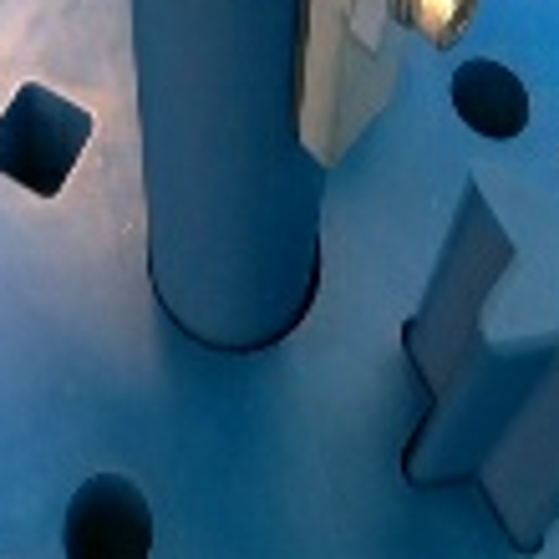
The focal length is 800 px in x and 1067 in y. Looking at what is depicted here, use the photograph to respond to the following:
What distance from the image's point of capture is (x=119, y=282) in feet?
0.62

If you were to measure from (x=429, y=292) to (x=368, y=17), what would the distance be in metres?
0.07

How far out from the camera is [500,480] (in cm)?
17.4

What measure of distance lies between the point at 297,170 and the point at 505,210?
38mm

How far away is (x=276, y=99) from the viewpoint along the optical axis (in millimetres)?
133

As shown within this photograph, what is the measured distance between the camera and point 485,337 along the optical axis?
0.14 metres

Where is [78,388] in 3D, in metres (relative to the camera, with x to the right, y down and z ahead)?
(-0.045, 0.018, 0.179)

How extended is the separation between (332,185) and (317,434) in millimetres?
52

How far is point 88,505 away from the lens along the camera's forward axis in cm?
17.8

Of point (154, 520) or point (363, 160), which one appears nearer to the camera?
point (154, 520)

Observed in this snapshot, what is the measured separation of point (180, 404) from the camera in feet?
0.59

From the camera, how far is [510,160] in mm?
219

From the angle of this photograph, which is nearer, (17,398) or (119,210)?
(17,398)

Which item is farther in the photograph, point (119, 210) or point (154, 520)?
point (119, 210)

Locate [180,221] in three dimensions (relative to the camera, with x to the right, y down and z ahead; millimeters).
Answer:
(-20, -9, 158)

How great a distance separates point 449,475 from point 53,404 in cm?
8.7

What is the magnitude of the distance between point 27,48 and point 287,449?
0.361 feet

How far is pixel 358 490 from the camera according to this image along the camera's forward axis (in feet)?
0.59

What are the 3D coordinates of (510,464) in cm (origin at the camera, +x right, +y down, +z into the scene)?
(4.6, 2.8, 16.9)

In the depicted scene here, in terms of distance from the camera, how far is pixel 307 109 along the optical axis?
0.13 metres

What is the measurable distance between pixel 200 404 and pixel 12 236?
0.06m
